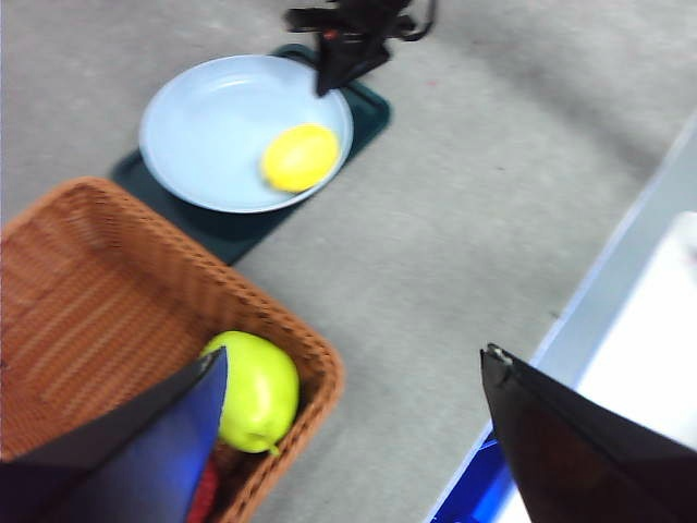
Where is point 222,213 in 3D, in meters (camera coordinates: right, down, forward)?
(-0.129, -0.047, 0.477)

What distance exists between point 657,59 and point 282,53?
44.5cm

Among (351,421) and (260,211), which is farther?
(260,211)

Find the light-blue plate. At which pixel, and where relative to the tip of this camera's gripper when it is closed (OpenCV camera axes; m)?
(208, 131), offset (-0.157, -0.168, 0.399)

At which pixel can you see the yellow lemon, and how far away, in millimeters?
(300, 158), 465 millimeters

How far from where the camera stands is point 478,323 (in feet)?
1.431

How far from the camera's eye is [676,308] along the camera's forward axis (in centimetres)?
44.6

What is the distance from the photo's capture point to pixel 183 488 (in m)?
0.104

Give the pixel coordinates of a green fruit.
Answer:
(259,390)

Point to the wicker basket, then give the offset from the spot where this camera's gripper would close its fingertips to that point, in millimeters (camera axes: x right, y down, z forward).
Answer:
(88, 283), offset (-236, -11, 313)

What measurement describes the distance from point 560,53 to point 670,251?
0.890 feet

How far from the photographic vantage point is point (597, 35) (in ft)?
1.996

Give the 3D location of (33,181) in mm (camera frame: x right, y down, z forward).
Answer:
(-320, -80, 492)

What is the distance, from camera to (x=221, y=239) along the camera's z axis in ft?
1.524

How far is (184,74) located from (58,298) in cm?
26.6

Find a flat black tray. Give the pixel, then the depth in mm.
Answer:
(365,109), 543 mm

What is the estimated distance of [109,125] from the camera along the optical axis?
52.7cm

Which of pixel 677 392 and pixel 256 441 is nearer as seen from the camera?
pixel 256 441

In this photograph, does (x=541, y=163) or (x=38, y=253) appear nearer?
(x=38, y=253)

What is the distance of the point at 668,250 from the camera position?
47.4 cm

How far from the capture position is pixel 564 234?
1.572 ft

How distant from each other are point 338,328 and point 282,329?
0.076 meters
